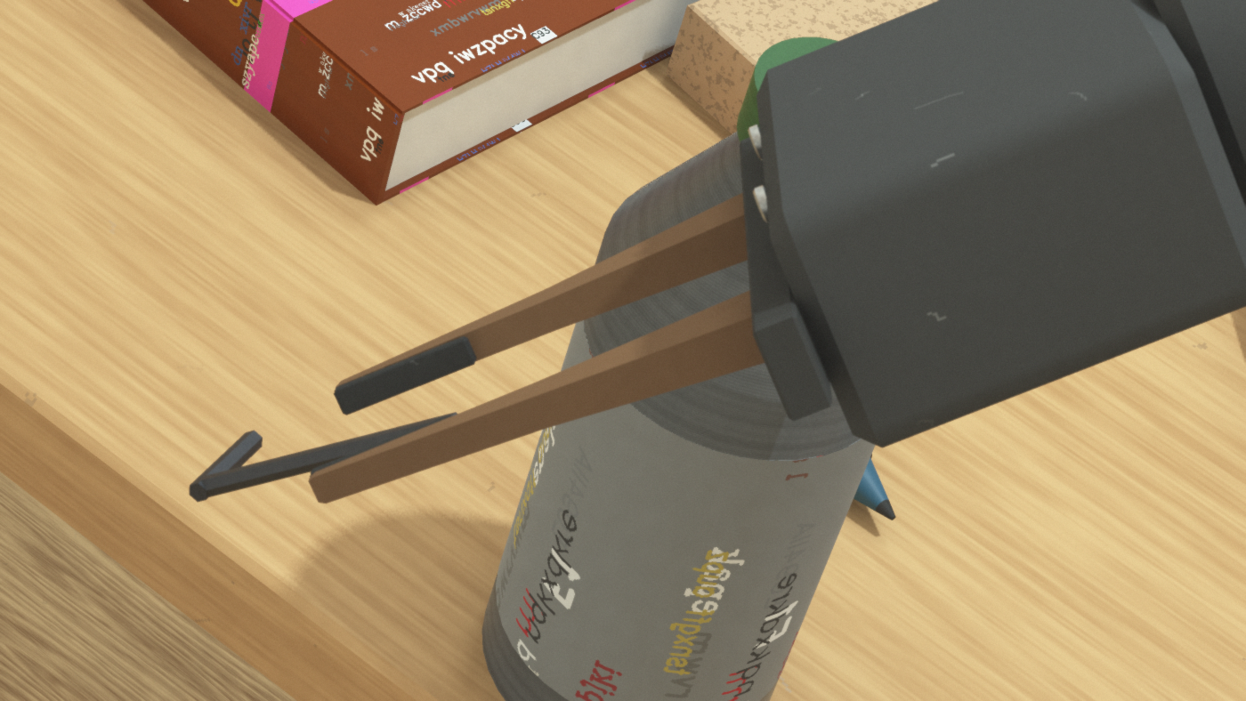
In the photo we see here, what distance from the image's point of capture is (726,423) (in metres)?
0.685

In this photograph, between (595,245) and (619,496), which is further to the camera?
(595,245)

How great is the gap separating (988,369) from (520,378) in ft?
1.252

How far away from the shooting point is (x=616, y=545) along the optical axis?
2.349 ft

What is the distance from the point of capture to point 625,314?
0.687 meters

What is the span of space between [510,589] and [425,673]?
0.094 ft

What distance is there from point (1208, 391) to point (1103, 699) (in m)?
0.112

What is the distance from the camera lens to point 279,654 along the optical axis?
78.3cm

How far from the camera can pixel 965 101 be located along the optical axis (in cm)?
47.0

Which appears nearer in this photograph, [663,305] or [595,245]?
[663,305]

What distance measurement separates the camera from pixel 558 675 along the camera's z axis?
2.449 feet

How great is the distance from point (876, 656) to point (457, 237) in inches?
5.88

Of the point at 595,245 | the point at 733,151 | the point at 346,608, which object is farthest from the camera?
the point at 595,245

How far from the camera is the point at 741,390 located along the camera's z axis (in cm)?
67.9

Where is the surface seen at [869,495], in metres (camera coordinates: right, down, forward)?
(0.056, 0.033, 0.821)

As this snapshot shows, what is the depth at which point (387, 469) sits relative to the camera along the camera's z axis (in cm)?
48.6

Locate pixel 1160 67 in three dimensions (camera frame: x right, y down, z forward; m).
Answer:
(0.067, -0.035, 0.449)

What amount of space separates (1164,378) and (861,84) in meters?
0.400

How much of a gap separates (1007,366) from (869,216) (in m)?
0.027

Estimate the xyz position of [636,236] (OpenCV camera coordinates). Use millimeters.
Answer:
(3, -22, 691)

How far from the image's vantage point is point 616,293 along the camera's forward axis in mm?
522

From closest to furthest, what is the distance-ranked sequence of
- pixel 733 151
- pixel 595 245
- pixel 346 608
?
pixel 733 151, pixel 346 608, pixel 595 245
